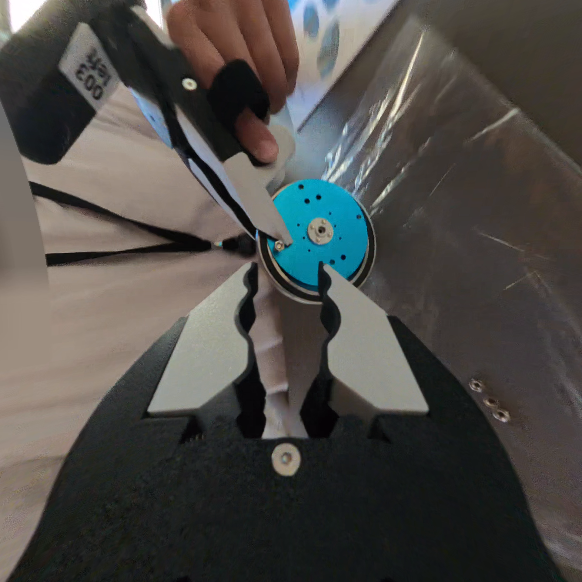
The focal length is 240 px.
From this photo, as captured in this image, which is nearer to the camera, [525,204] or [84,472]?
[84,472]

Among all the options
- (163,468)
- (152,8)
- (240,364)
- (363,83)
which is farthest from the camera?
(152,8)

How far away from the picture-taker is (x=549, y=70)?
12.1cm

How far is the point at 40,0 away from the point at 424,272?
105.63 inches

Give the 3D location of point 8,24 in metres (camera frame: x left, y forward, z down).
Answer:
(1.571, 1.359, -1.485)

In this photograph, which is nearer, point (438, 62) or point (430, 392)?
point (430, 392)

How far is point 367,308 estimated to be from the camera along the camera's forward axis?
9.7cm

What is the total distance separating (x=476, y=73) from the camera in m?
0.142

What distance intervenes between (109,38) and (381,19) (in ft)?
0.610

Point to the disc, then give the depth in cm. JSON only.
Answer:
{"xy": [327, 252], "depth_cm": 18.2}

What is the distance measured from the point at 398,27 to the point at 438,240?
156 mm

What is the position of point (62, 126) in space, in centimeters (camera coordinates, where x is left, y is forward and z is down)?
(14.0, 15.0, -10.1)

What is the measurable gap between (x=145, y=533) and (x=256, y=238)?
0.154 m

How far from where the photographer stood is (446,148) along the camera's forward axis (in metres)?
0.157

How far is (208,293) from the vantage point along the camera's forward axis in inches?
11.78

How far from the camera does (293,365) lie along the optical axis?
0.293 meters

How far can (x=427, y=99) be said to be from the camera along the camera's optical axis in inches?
6.43

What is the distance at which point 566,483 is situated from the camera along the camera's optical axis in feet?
0.408
